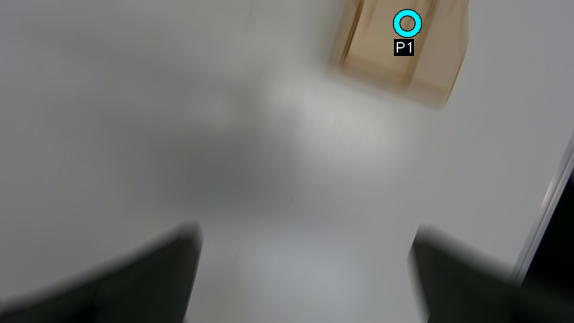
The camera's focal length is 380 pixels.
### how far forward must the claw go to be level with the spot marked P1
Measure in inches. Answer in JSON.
{"result_in": 8.5}

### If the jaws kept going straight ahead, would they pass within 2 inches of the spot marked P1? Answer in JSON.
{"result": false}

